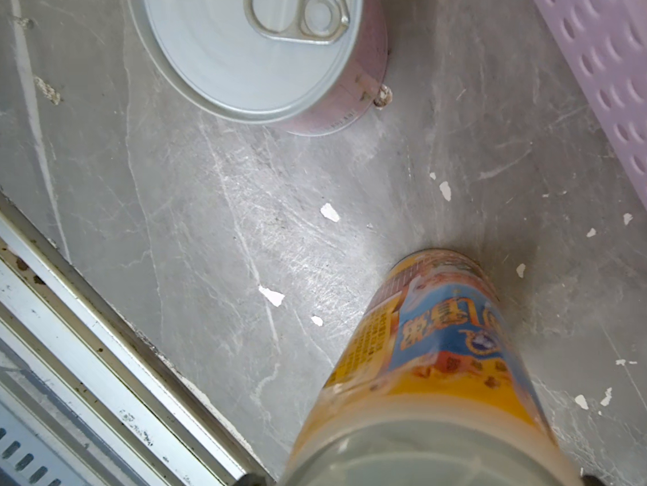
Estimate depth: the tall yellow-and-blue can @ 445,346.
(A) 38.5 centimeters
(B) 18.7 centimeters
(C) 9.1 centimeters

C

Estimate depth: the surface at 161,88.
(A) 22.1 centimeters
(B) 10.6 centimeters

A

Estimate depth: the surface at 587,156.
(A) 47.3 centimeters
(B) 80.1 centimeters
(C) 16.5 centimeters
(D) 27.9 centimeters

C

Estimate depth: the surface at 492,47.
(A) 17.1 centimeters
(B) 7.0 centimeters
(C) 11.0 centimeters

A

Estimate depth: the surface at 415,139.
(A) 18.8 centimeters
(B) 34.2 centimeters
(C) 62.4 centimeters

A

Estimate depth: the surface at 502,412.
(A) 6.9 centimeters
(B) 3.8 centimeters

A

